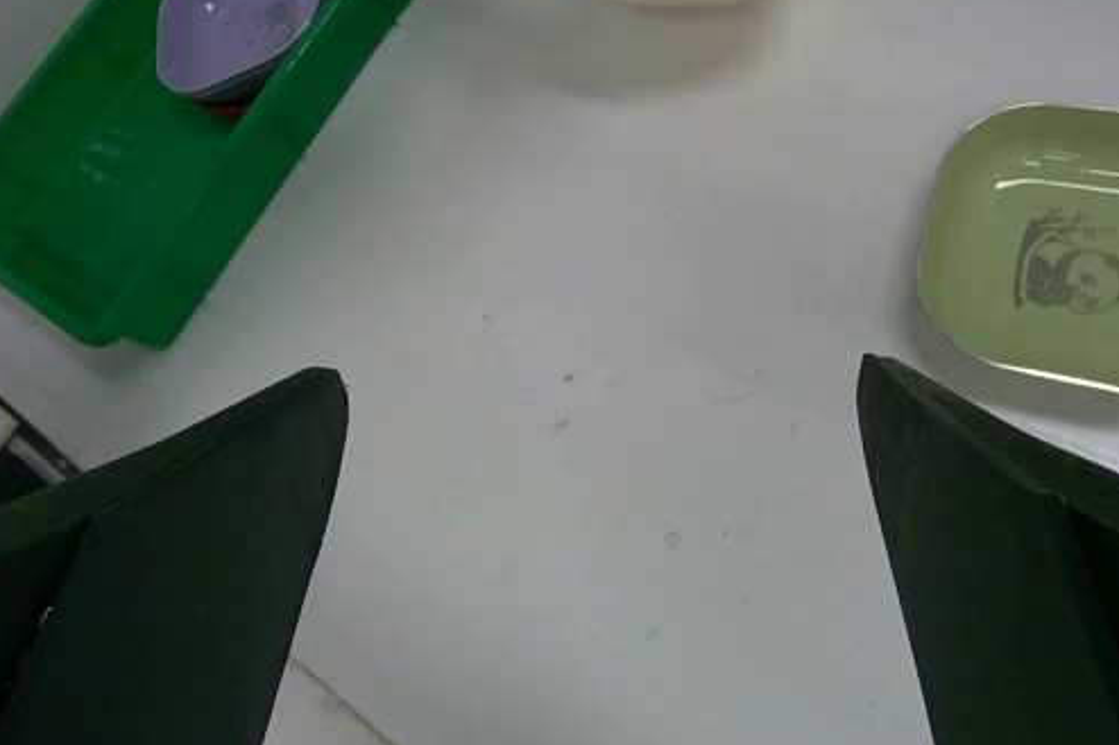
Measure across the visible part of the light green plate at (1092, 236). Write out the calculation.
Real span ≈ 13.4 cm
Edge pixels: (1076, 382), (1110, 112)
Span in pixels = sqrt((1110 - 1076)^2 + (382 - 112)^2) = 272 px
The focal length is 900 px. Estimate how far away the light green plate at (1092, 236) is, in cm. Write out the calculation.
Depth = focal length * real span / span in pixels = 900 * 13.4 / 272 = 44.3 cm
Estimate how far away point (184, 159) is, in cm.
67.9
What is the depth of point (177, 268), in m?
0.580
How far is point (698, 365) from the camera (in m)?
0.478
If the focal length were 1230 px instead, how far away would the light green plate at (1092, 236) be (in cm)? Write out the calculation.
Depth = focal length * real span / span in pixels = 1230 * 13.4 / 272 = 60.6 cm
